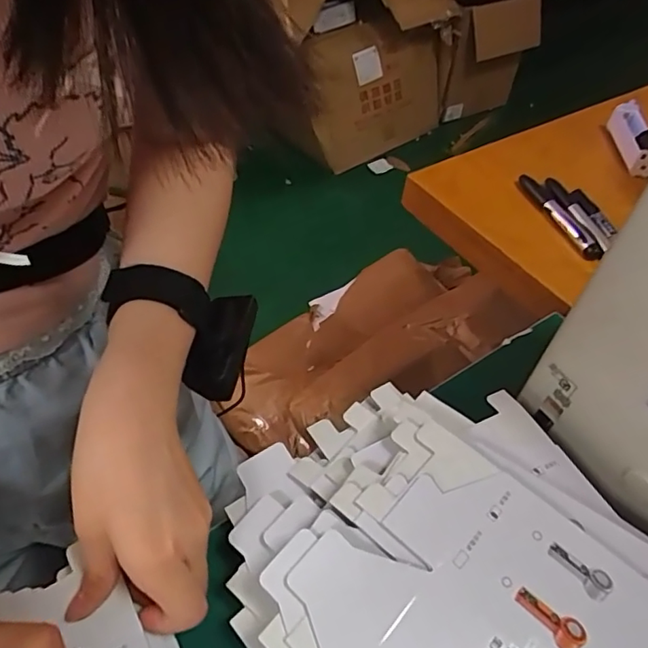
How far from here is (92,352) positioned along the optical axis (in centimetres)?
36.1

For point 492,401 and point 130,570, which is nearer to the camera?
point 130,570

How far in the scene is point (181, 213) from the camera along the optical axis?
34.9cm

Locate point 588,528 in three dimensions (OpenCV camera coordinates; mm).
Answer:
(137, 106, 280)

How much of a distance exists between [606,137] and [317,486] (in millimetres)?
602

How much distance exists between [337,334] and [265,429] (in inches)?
10.67

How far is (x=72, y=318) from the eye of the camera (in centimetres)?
34.7

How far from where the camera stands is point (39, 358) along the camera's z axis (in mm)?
332

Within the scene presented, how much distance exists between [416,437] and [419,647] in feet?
0.346

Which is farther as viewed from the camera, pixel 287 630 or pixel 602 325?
pixel 602 325

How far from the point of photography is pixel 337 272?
2052 millimetres

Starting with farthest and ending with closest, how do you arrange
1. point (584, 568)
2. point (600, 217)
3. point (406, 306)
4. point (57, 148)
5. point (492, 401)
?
point (406, 306), point (600, 217), point (492, 401), point (584, 568), point (57, 148)

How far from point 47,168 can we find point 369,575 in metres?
0.240

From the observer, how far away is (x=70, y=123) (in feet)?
0.734

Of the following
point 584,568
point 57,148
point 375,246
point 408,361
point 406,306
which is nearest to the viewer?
point 57,148

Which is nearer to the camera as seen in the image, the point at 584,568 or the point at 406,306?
the point at 584,568

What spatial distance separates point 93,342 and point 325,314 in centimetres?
93.8

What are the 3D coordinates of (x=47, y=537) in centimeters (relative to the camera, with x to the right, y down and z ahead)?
(-22.1, 17.1, 43.4)

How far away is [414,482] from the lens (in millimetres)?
290

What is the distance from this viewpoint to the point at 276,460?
0.347m

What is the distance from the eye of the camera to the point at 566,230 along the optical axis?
0.543m

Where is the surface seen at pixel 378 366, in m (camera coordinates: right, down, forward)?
(0.100, 0.078, 0.993)

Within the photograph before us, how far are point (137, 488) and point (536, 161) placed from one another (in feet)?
1.957
